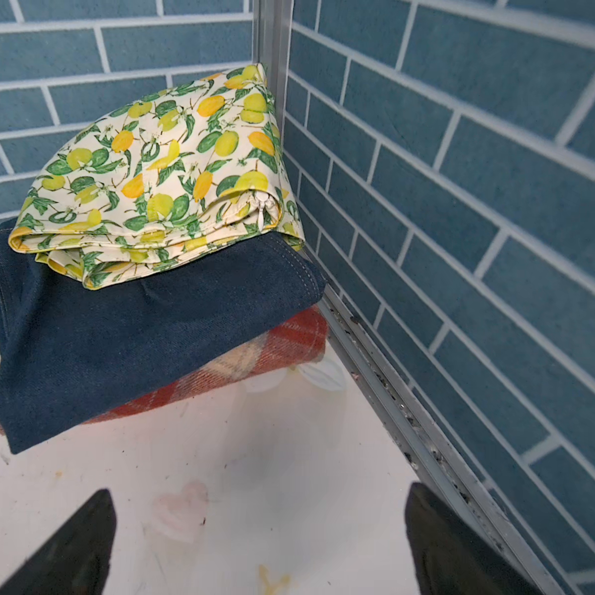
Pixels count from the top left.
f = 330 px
Does the lemon-print skirt at pixel (x=163, y=175) have a width smaller than 0.3 metres? True or false?

True.

To be centred horizontally in the shot, must the dark blue denim skirt at pixel (x=132, y=330) move to the right or to the left?

Right.

Which vertical direction in the frame gets the lemon-print skirt at pixel (x=163, y=175) over to the rust-red plaid skirt at pixel (x=235, y=371)?

Down.

In the wrist camera image, does the rust-red plaid skirt at pixel (x=235, y=371) need to be moved right or left to be at the dark blue denim skirt at pixel (x=132, y=330)?

Left.

